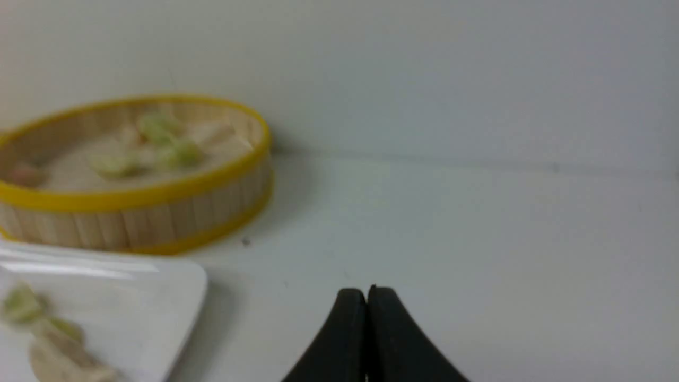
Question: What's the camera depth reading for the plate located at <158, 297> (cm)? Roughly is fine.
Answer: 38 centimetres

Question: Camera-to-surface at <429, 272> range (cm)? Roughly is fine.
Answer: 44 centimetres

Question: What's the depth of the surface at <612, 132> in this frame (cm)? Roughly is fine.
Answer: 54 centimetres

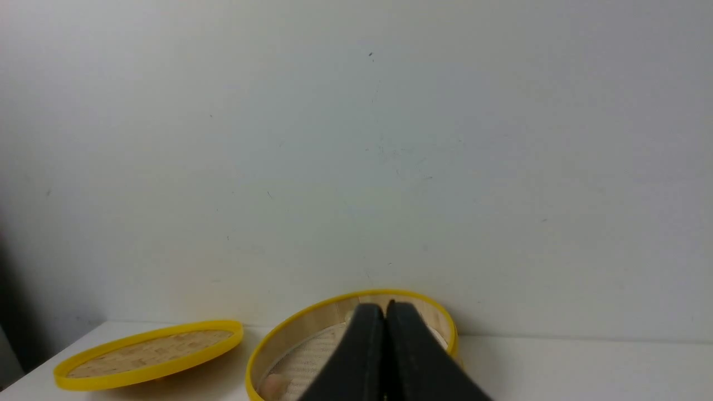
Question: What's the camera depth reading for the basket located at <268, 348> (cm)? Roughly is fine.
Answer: 68 centimetres

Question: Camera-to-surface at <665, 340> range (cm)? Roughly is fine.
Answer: 62 centimetres

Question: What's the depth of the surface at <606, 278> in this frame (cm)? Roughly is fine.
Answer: 62 centimetres

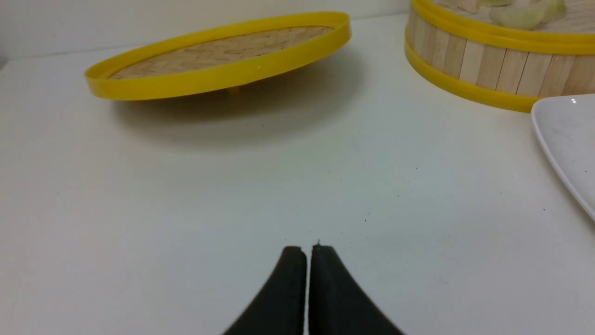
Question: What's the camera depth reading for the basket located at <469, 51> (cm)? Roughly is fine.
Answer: 38 centimetres

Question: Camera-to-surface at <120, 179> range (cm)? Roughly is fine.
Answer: 36 centimetres

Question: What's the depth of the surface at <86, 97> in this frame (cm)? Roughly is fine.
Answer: 46 centimetres

